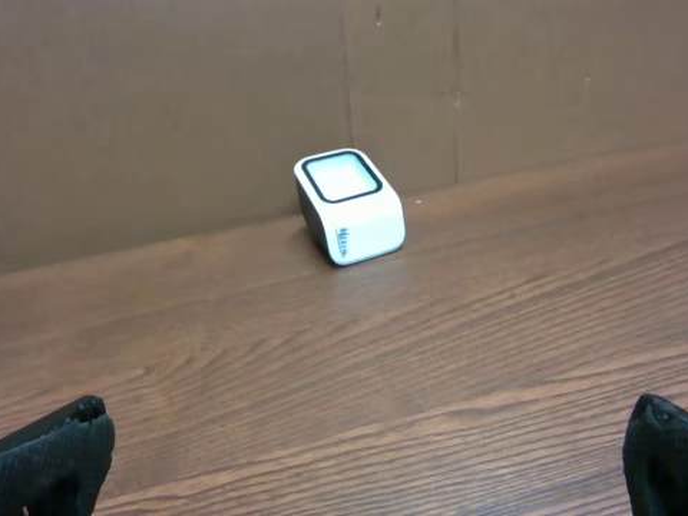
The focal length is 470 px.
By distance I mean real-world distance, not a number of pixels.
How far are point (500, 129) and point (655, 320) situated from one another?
36.4 centimetres

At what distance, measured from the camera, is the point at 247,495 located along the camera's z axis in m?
0.27

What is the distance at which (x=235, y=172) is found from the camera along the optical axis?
0.60 metres

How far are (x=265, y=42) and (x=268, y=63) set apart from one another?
23 millimetres

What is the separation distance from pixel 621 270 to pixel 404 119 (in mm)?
319

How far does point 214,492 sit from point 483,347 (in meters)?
0.22

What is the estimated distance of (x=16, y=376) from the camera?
1.301ft

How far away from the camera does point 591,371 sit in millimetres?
328

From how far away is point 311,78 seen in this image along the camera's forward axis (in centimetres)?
56.5

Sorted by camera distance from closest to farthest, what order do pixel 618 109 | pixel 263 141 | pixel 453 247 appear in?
pixel 453 247, pixel 263 141, pixel 618 109

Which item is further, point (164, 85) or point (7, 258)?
point (7, 258)

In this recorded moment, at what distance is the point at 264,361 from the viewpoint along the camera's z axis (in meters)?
0.38

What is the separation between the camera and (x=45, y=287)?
53.4cm

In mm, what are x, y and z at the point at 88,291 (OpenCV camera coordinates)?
(-285, 37, 512)

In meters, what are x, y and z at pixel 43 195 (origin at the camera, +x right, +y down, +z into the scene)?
(-0.371, -0.077, 0.567)

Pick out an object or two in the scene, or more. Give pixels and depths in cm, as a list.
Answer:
- cardboard backing (96,116): 53.7 cm

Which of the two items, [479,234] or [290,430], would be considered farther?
[479,234]

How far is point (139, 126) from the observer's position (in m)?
0.55
